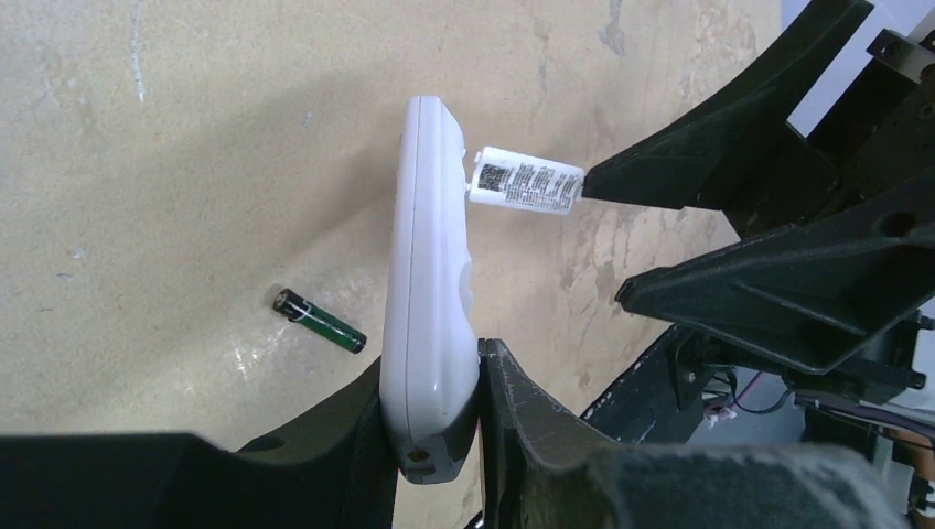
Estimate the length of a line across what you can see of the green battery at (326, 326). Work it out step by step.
Real size ~ 4.3 cm
Edge pixels: (276, 296), (362, 348)
Size in the image = sqrt((362 - 276)**2 + (348 - 296)**2) = 100 px
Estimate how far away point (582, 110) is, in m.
0.310
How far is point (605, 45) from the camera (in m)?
0.319
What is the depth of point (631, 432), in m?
0.392
